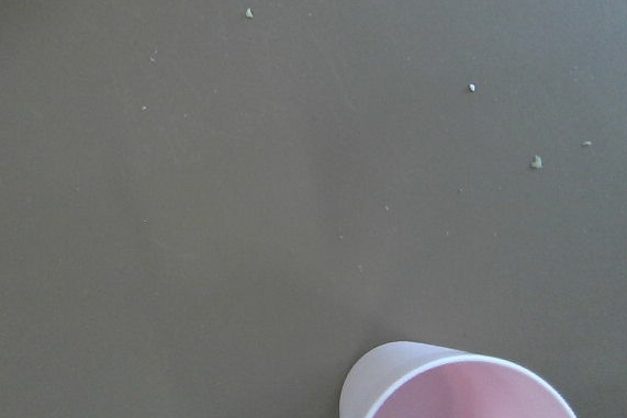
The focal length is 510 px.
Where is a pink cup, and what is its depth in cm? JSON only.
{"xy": [414, 398], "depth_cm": 23.1}
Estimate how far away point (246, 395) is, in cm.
22.9
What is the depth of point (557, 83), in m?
0.253
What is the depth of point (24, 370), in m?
0.223
